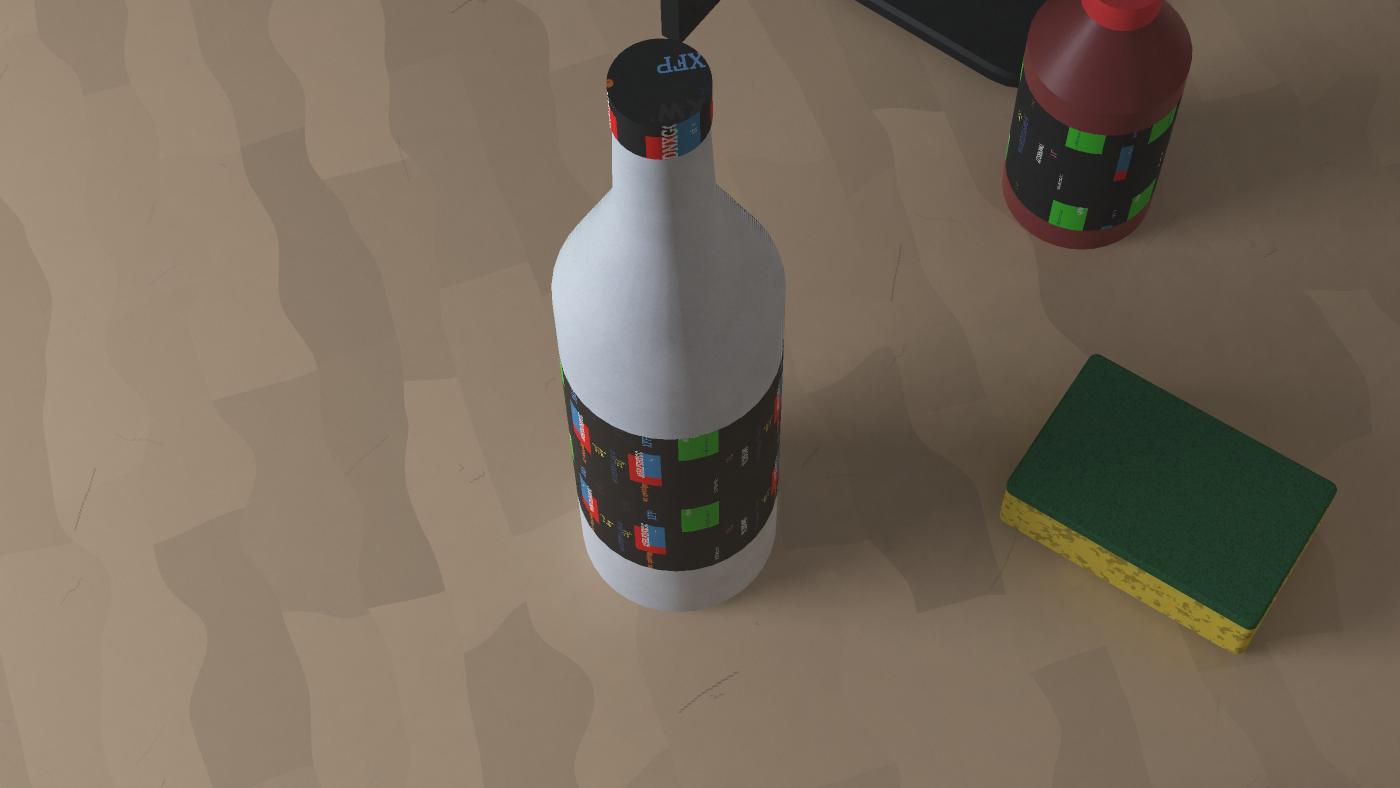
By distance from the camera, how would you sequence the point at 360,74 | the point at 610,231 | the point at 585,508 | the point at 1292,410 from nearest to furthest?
the point at 610,231, the point at 585,508, the point at 1292,410, the point at 360,74

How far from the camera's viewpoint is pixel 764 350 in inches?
30.80

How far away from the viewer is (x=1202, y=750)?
0.909 metres

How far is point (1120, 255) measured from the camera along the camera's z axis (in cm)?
100.8

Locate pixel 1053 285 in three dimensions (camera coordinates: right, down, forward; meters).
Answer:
(0.145, -0.045, 1.001)

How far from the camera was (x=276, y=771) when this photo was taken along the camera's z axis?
909mm

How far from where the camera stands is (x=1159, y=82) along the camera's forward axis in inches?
36.18

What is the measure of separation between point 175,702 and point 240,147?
0.819 ft

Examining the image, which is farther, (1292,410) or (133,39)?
(133,39)

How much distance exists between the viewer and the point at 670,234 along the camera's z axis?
2.398 feet

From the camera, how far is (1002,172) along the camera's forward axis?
1.027 m

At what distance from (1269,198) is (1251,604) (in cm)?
20.2

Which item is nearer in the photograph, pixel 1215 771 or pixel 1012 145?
pixel 1215 771

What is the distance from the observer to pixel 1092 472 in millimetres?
926

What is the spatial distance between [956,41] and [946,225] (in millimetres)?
87

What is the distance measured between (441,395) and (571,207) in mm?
102

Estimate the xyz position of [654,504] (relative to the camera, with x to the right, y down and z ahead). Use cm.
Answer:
(-1.6, 3.9, 85.0)
